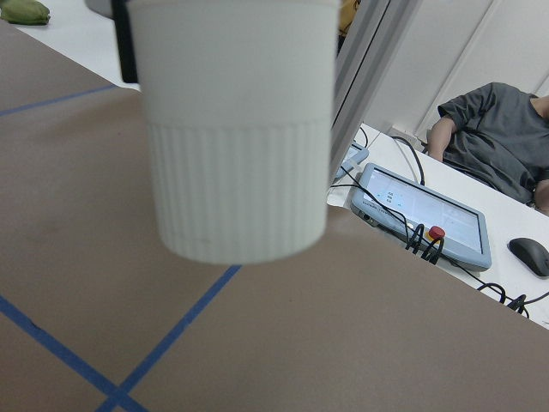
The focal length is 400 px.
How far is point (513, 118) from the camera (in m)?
1.591
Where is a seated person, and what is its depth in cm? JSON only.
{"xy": [497, 129], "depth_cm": 158.7}
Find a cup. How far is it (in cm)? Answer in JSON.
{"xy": [236, 154], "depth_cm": 11.2}
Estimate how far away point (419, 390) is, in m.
0.406
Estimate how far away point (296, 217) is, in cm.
12.5
